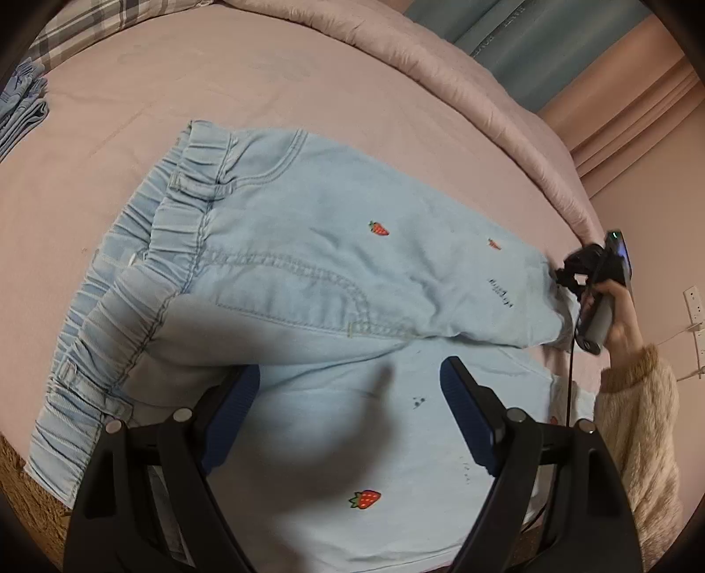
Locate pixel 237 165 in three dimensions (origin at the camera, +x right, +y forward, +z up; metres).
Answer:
(-0.073, 0.147, 0.078)

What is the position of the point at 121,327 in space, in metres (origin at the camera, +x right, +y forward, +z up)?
(-0.099, 0.083, -0.016)

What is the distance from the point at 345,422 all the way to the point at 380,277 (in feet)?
0.283

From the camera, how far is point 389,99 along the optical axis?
0.341 metres

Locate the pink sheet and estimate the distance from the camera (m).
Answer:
(220, 88), 0.200 m

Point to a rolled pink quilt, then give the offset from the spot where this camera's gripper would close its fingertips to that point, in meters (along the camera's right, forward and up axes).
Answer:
[485, 88], offset (0.435, 0.497, 0.695)

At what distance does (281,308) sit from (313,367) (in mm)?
40

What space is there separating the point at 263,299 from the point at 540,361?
12.13 inches

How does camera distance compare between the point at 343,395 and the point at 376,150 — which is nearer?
the point at 343,395

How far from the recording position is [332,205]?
17.4cm

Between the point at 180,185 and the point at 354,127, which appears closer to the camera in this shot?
the point at 180,185

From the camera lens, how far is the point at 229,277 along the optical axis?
117mm

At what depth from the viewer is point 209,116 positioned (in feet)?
0.588

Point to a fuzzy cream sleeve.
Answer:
(639, 418)

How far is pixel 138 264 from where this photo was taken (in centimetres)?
9.7

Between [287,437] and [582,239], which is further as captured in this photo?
[582,239]

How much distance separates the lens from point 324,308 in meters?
0.132

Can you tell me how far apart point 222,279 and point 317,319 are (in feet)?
0.161

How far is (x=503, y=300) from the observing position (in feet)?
0.675

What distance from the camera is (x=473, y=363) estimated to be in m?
0.201
